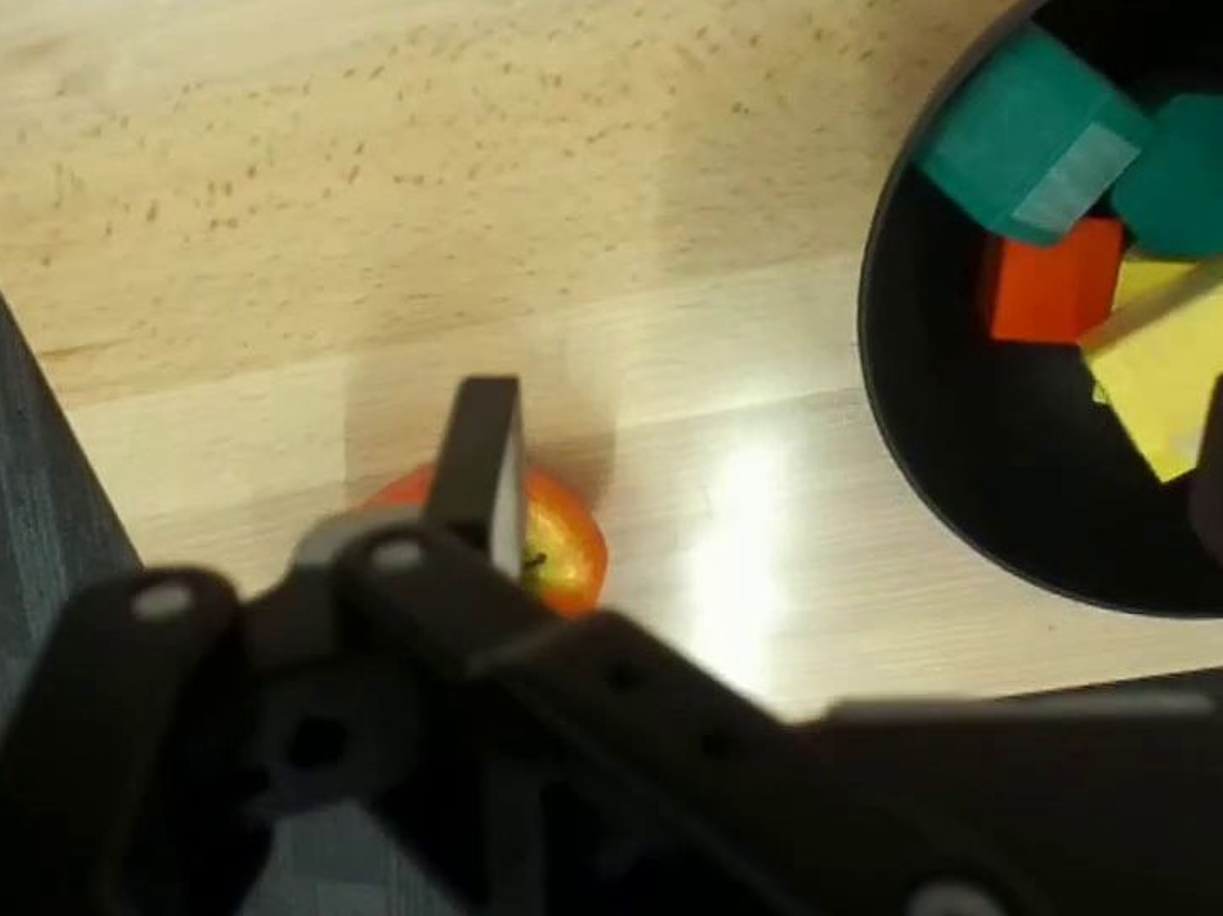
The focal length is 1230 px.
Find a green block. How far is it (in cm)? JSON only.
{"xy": [1035, 140], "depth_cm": 25.3}
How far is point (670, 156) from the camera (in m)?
0.333
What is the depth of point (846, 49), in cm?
31.6
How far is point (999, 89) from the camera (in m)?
0.255
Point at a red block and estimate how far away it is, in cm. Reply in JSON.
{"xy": [1051, 282], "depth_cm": 30.0}
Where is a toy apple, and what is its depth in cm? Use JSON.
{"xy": [566, 546], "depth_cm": 34.6}
